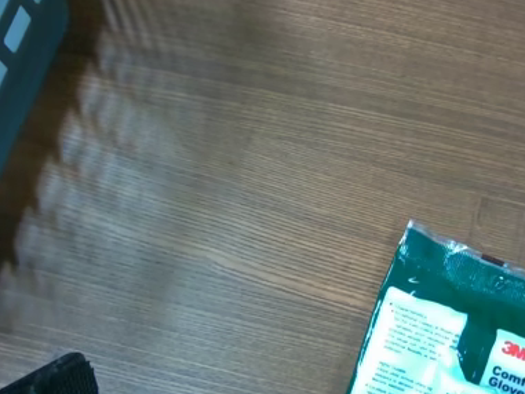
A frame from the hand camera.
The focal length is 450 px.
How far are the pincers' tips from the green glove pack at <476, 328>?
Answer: roughly 20.2 cm
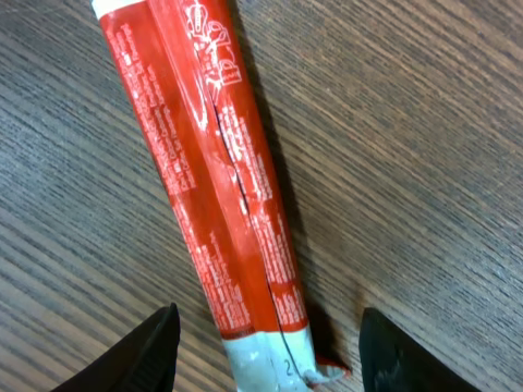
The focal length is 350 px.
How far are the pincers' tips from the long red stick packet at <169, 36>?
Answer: roughly 7.5 cm
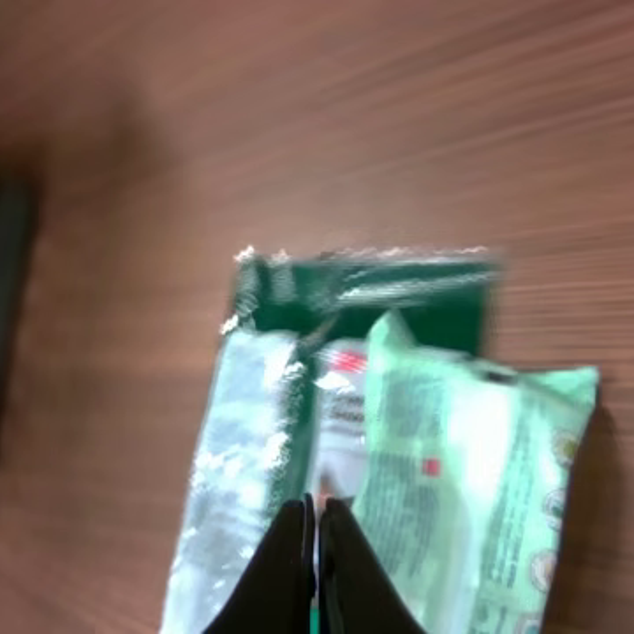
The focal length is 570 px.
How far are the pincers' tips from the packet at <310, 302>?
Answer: roughly 18.5 cm
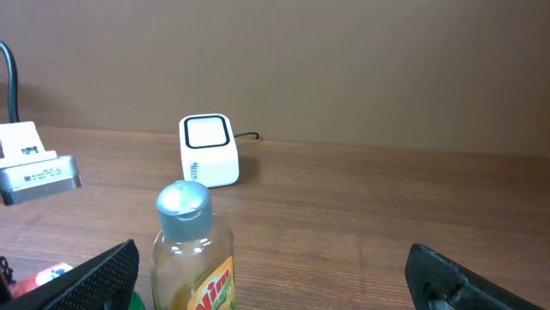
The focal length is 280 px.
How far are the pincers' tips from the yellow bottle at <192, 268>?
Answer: roughly 8.9 cm
